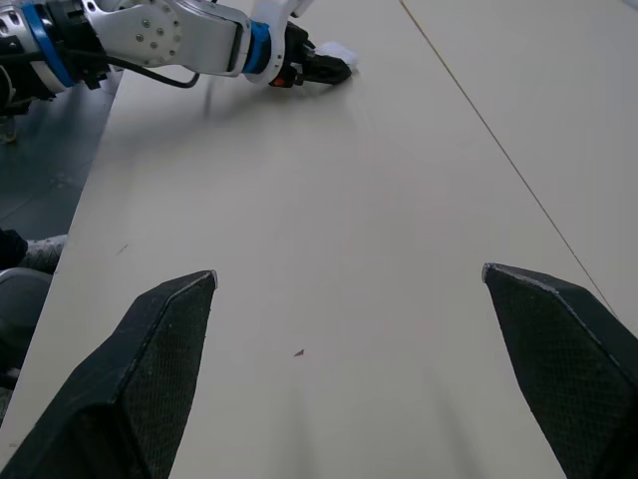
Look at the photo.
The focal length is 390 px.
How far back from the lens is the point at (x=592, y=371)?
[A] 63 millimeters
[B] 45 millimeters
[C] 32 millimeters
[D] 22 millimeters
A
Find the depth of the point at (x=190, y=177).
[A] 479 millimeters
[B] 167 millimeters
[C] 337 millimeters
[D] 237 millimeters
C
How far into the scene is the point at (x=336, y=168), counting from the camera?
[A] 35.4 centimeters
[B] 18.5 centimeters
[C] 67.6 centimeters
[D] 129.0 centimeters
A
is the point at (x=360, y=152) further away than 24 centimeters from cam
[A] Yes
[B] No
A
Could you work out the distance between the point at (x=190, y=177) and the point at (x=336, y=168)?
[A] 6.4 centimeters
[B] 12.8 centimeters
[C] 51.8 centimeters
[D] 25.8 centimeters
B
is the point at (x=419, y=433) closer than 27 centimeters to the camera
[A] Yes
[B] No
A
